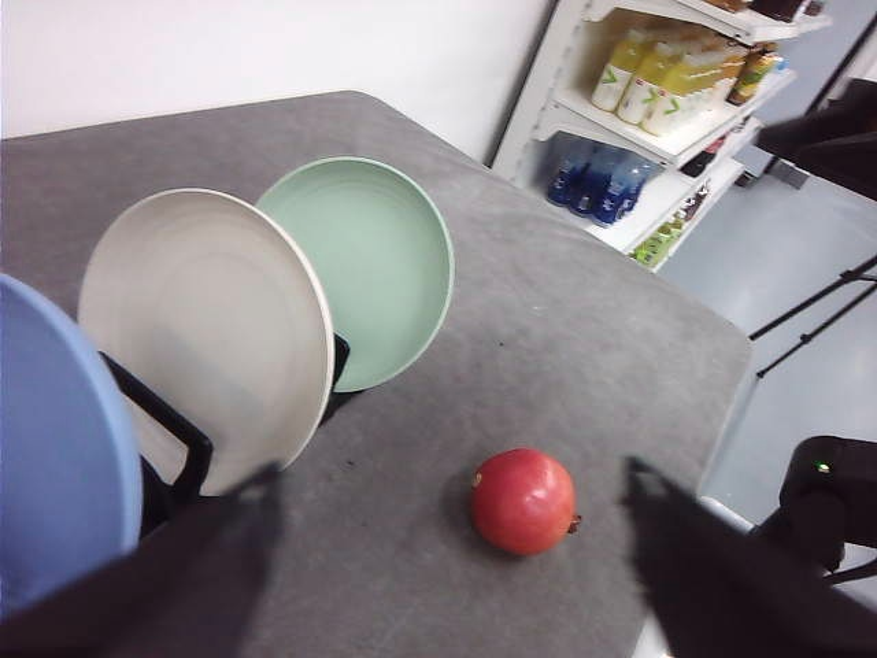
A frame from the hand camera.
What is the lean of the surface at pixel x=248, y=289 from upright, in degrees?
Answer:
Roughly 21°.
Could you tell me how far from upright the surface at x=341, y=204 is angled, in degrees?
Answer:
Roughly 26°.
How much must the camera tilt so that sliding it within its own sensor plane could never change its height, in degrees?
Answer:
Roughly 53°.
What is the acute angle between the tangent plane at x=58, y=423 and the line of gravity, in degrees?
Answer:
Roughly 14°.
